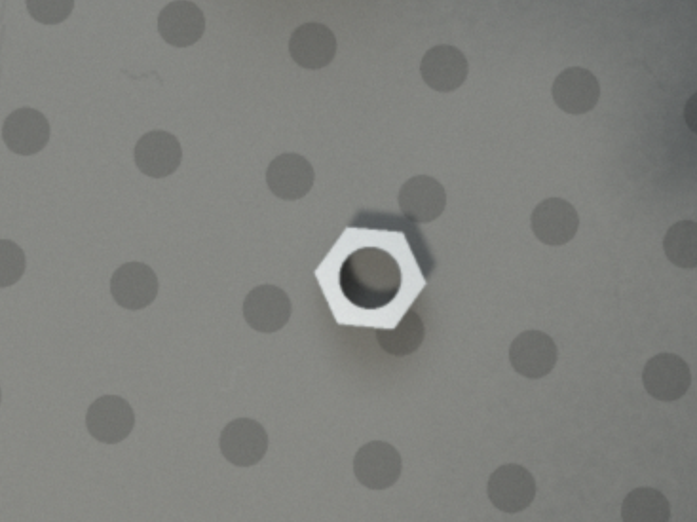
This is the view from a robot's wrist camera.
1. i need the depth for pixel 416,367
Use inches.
9.7 inches
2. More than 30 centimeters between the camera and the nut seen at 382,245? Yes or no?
no
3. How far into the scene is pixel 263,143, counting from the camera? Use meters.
0.250 meters
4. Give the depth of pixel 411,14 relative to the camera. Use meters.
0.252 meters
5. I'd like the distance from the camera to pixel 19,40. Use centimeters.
25.0 centimeters
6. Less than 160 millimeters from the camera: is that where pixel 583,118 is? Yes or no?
no
